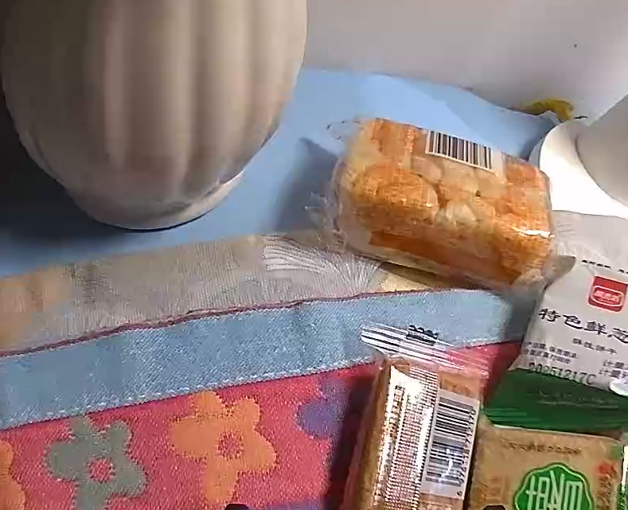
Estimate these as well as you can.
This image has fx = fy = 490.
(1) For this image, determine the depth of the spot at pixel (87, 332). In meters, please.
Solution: 0.140 m
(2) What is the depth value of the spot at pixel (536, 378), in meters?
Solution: 0.139 m
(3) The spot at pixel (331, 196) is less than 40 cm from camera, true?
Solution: Yes
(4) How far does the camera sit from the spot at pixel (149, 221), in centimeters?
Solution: 16.8 cm
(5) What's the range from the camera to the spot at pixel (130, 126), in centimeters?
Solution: 11.5 cm
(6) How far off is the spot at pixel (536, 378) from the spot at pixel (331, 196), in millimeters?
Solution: 89 mm
